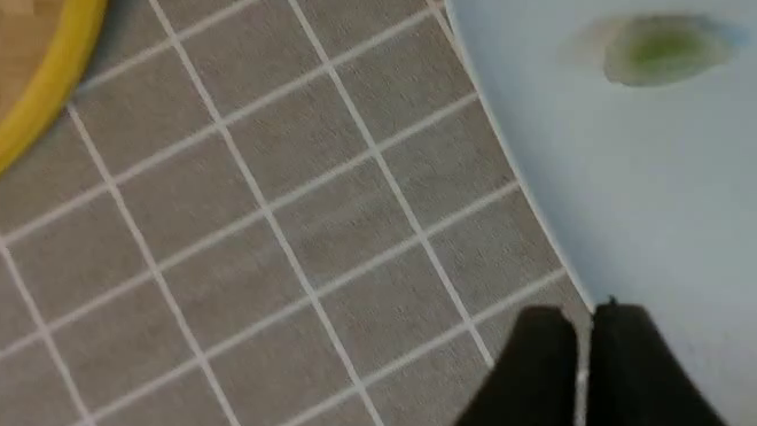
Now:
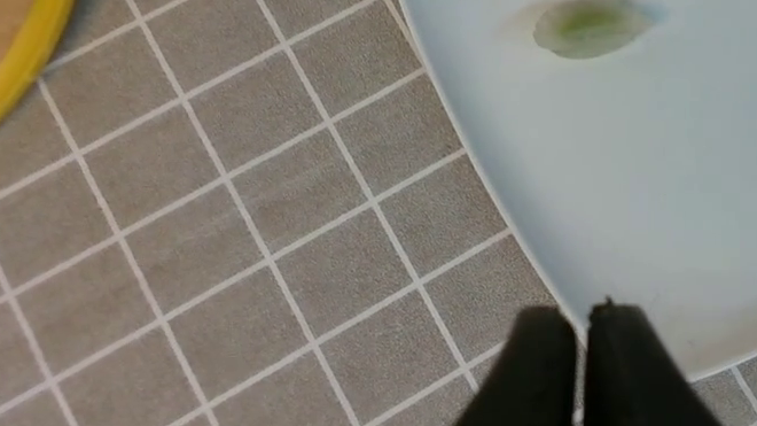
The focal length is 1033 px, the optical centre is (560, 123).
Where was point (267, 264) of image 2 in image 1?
[310, 301]
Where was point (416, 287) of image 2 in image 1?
[467, 327]
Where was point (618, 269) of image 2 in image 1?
[683, 312]
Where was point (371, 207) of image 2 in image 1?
[419, 242]
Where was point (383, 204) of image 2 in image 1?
[433, 239]
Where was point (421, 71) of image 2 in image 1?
[474, 96]
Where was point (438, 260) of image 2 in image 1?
[490, 298]
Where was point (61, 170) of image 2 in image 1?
[94, 201]
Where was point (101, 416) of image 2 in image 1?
out of view
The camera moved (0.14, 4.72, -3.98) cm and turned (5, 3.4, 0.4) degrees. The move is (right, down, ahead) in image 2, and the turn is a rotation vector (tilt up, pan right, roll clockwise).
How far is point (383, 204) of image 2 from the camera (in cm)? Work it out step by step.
Same point in image 1: (433, 239)
Lens distortion: small
Corrected for the turn = (433, 239) rotated by (-5, -3.4, -0.4) degrees = (369, 334)
Disparity in y = 334 - 204 = 130 px
Pixels from centre = 334 - 123 = 211 px
Depth = (focal length · move down - pixels from centre · move ahead) / disparity = (1033 · 4.72 - 211 · (-3.98)) / 130 = (4875.76 - (-839.78)) / 130 = 5715.54 / 130 = 44.0 cm
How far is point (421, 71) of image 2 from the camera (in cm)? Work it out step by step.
Same point in image 1: (474, 96)
Lens distortion: small
Corrected for the turn = (474, 96) rotated by (-5, -3.4, -0.4) degrees = (412, 187)
Disparity in y = 187 - 71 = 116 px
Pixels from centre = 187 - 123 = 64 px
Depth = (focal length · move down - pixels from centre · move ahead) / disparity = (1033 · 4.72 - 64 · (-3.98)) / 116 = (4875.76 - (-254.72)) / 116 = 5130.48 / 116 = 44.2 cm
